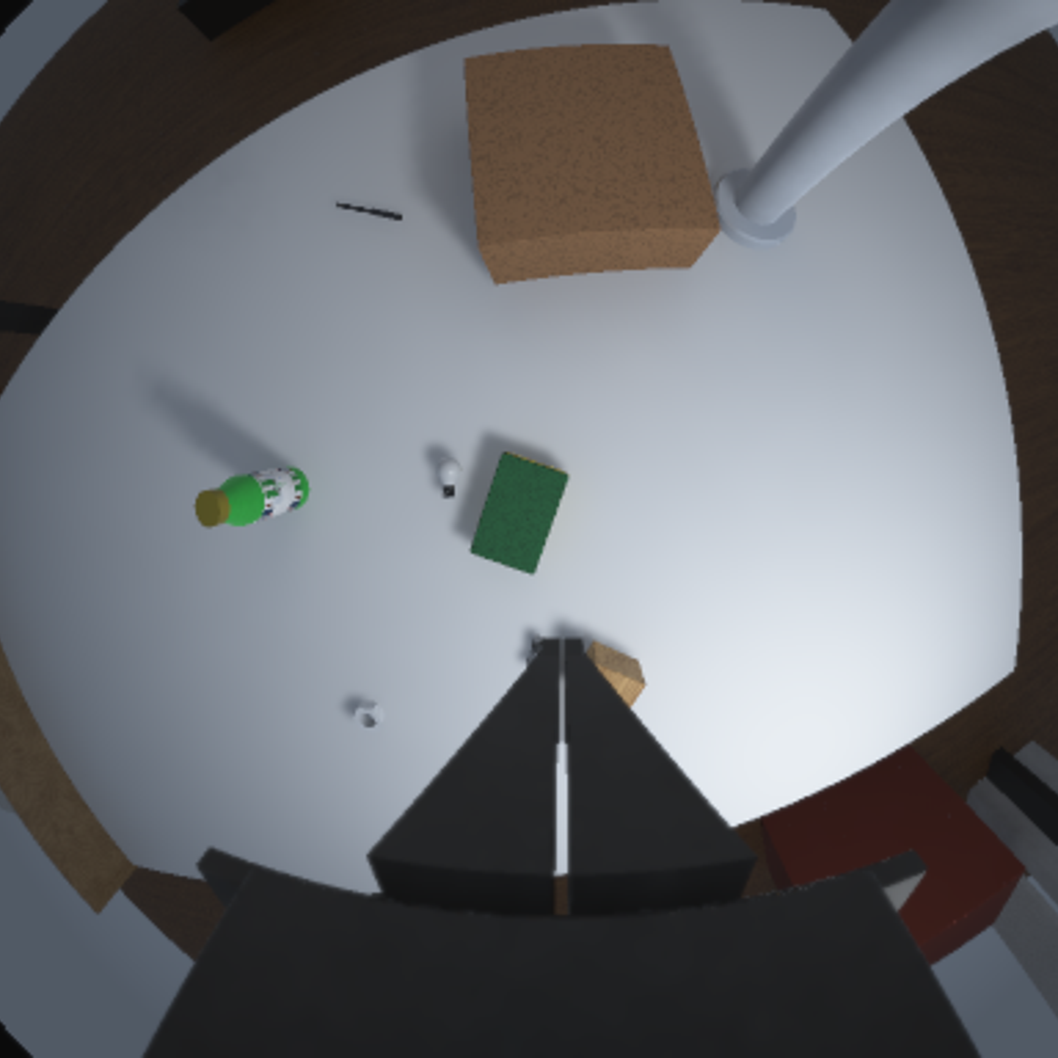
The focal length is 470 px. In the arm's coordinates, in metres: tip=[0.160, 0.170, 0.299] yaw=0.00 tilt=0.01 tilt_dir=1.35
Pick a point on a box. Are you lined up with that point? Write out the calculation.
Box: at (585, 161)
Where the gripper would land: (562, 516)
Error right in the image ~ 0.017 m
Error up in the image ~ 0.299 m
Image right, in the arm's axes = (cos(yaw), sin(yaw)) = (cos(0.00), sin(0.00)) = (1.000, 0.000)
Image up, in the arm's axes = (-sin(yaw), cos(yaw)) = (0.000, 1.000)
Move = error right * image right + error up * image up = 0.017 * (1.000, 0.000) + 0.299 * (0.000, 1.000) = (0.017, 0.299) m
Target = tip + move = (0.160, 0.170) + (0.017, 0.299) = (0.177, 0.469) m
Distance to move = sqrt(0.017**2 + 0.299**2) = 0.299 m
Lined up (within 0.02 m)? 0.299 >= 0.02, so no
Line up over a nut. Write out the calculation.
Nut: at (365, 720)
Where the gripper would land: (562, 516)
Error right in the image ~ -0.227 m
Error up in the image ~ -0.235 m
Image right, in the arm's axes = (cos(yaw), sin(yaw)) = (cos(0.00), sin(0.00)) = (1.000, 0.000)
Image up, in the arm's axes = (-sin(yaw), cos(yaw)) = (0.000, 1.000)
Move = error right * image right + error up * image up = -0.227 * (1.000, 0.000) + (-0.235) * (0.000, 1.000) = (-0.227, -0.235) m
Target = tip + move = (0.160, 0.170) + (-0.227, -0.235) = (-0.067, -0.065) m
Distance to move = sqrt((-0.227)**2 + (-0.235)**2) = 0.327 m
Lined up before moving (within 0.02 m)? 0.327 >= 0.02, so no
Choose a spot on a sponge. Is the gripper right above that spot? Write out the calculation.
Sponge: at (519, 513)
Where the gripper would land: (562, 516)
Error right in the image ~ -0.038 m
Error up in the image ~ 0.006 m
Image right, in the arm's axes = (cos(yaw), sin(yaw)) = (cos(0.00), sin(0.00)) = (1.000, 0.000)
Image up, in the arm's axes = (-sin(yaw), cos(yaw)) = (0.000, 1.000)
Move = error right * image right + error up * image up = -0.038 * (1.000, 0.000) + 0.006 * (0.000, 1.000) = (-0.038, 0.006) m
Target = tip + move = (0.160, 0.170) + (-0.038, 0.006) = (0.122, 0.176) m
Distance to move = sqrt((-0.038)**2 + 0.006**2) = 0.038 m
Lined up (within 0.02 m)? 0.038 >= 0.02, so no
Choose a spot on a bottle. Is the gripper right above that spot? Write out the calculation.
Bottle: at (252, 497)
Where the gripper would land: (562, 516)
Error right in the image ~ -0.261 m
Error up in the image ~ 0.034 m
Image right, in the arm's axes = (cos(yaw), sin(yaw)) = (cos(0.00), sin(0.00)) = (1.000, 0.000)
Image up, in the arm's axes = (-sin(yaw), cos(yaw)) = (0.000, 1.000)
Move = error right * image right + error up * image up = -0.261 * (1.000, 0.000) + 0.034 * (0.000, 1.000) = (-0.261, 0.034) m
Target = tip + move = (0.160, 0.170) + (-0.261, 0.034) = (-0.101, 0.204) m
Distance to move = sqrt((-0.261)**2 + 0.034**2) = 0.263 m
Lined up (within 0.02 m)? 0.263 >= 0.02, so no
